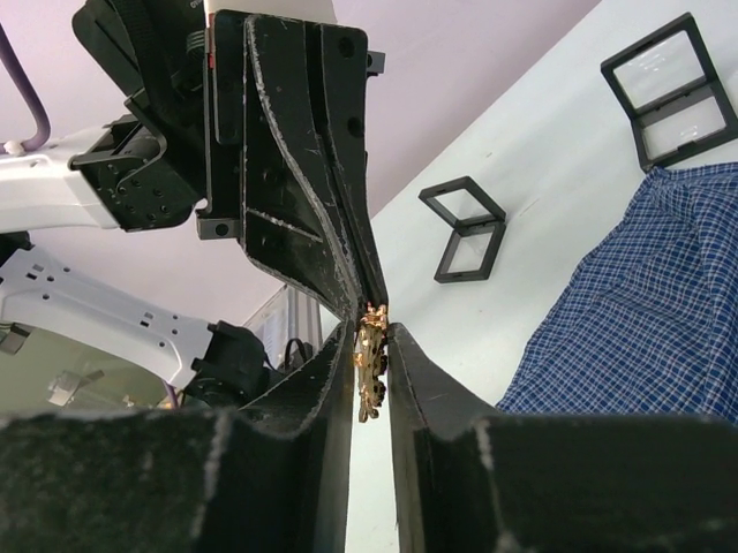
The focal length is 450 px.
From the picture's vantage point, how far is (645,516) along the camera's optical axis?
2.9 cm

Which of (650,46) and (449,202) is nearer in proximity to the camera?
(650,46)

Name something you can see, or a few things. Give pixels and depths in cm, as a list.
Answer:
- small gold metal brooch [370, 371]: 14.2 cm

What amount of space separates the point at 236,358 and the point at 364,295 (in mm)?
376

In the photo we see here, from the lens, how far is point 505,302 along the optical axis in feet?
1.399

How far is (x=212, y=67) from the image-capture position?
0.609ft

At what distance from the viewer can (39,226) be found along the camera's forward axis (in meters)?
0.340

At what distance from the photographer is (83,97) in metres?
0.605

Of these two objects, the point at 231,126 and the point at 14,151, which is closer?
the point at 231,126

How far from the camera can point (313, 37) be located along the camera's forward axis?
186 mm

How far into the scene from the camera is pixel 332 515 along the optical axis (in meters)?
0.076

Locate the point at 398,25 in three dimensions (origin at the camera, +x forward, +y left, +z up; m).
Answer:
(0.622, -0.034, 0.353)

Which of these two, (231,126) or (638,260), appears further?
(638,260)

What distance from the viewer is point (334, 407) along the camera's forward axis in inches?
3.22

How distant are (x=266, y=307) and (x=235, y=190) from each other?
652mm

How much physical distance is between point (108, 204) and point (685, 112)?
0.469 metres

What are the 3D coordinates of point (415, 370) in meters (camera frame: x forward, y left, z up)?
(0.099, -0.009, -0.020)

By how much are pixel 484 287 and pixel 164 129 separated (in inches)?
12.63
